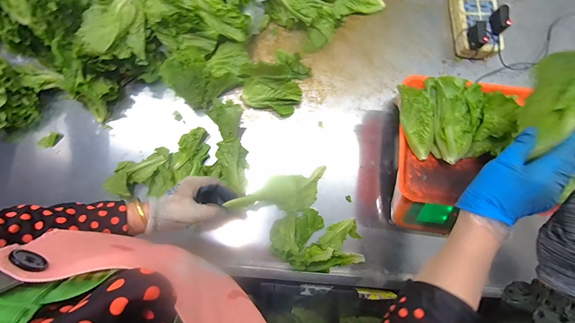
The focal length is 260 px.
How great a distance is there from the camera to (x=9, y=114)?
0.55 meters

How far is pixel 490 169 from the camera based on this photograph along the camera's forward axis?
337 millimetres

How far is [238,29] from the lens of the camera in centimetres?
54.9

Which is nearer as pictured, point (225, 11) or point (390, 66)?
point (225, 11)

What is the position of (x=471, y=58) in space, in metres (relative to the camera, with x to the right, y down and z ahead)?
(0.425, -0.239, 0.609)

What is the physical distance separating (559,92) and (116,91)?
2.447 ft

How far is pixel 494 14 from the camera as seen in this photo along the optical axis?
611 mm

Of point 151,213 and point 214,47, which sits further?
point 214,47

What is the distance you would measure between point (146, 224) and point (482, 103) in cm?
55.7

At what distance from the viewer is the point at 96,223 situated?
0.35 metres

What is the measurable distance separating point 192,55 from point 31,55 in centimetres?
37.5

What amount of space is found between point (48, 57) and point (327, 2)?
25.80 inches

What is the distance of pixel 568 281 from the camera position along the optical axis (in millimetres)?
314

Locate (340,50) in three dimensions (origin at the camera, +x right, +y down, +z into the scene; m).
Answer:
(0.128, -0.267, 0.631)

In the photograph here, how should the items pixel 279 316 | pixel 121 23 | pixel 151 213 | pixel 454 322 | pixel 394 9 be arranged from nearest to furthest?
pixel 454 322, pixel 151 213, pixel 121 23, pixel 279 316, pixel 394 9

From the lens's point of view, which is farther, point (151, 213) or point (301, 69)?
point (301, 69)

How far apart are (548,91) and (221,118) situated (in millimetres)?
500

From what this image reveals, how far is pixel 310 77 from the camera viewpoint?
2.018 ft

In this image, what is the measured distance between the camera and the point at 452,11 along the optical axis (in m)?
0.64

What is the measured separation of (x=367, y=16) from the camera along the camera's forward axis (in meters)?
0.65

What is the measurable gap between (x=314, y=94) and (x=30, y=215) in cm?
52.6

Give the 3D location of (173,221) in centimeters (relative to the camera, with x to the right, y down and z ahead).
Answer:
(-16.8, 8.9, 38.9)

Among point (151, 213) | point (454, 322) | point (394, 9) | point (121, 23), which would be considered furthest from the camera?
point (394, 9)
